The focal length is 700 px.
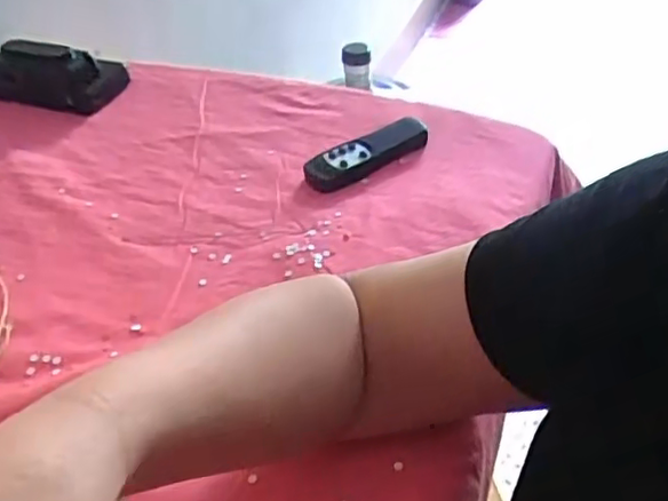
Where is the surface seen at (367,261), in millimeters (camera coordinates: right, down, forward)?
(24, 8, 501)

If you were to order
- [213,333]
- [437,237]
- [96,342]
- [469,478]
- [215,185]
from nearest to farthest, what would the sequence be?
[213,333]
[469,478]
[96,342]
[437,237]
[215,185]

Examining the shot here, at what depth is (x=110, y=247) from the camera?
21.11 inches

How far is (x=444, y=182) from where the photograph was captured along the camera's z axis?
57.1 cm

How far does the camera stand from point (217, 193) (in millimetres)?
581

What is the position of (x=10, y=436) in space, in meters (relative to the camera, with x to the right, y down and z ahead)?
(-0.086, 0.050, 0.186)

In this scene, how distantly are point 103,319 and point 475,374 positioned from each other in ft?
0.85

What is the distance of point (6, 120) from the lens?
27.59 inches

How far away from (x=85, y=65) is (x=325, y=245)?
0.36 m

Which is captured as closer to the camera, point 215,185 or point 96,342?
point 96,342

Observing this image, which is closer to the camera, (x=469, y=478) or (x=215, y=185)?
(x=469, y=478)

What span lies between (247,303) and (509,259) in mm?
125

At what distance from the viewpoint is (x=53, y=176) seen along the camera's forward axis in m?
0.60

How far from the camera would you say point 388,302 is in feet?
1.19

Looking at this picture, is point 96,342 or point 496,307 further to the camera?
point 96,342

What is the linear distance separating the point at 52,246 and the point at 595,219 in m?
0.41

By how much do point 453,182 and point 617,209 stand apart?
251mm

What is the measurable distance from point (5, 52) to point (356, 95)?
1.186ft

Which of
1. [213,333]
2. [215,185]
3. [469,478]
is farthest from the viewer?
[215,185]

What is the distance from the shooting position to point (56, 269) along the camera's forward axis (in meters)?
0.52

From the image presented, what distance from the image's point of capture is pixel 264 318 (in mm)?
318

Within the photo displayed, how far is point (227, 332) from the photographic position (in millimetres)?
298

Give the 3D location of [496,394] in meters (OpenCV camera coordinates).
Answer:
(0.083, 0.073, 0.356)
